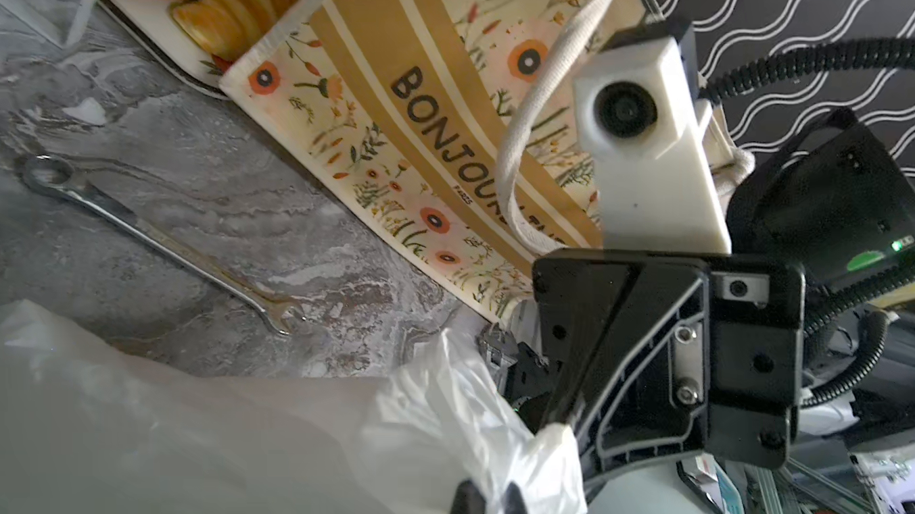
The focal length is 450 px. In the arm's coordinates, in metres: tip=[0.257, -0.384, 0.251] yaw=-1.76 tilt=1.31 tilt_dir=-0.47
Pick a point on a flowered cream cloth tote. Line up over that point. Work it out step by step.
Flowered cream cloth tote: pixel (418, 101)
Where the gripper would land: (490, 512)
Gap right in the picture ≈ 0.022 m, ignoring height (the point only appears left of the landing spot because of the viewpoint)
Gap up in the picture ≈ 0.281 m
Picture right, in the arm's axes = (cos(yaw), sin(yaw)) = (cos(-1.76), sin(-1.76)) = (-0.188, -0.982)
Picture up, in the arm's axes = (-sin(yaw), cos(yaw)) = (0.982, -0.188)
Move = gap right × picture right + gap up × picture up = 0.022 × (-0.188, -0.982) + 0.281 × (0.982, -0.188) = (0.272, -0.074) m
Target = tip + move = (0.257, -0.384) + (0.272, -0.074) = (0.529, -0.458) m
Distance to move = √(0.272² + (-0.074)²) = 0.282 m
Lined up before moving (within 0.02 m)? 0.282 ≥ 0.02, so no
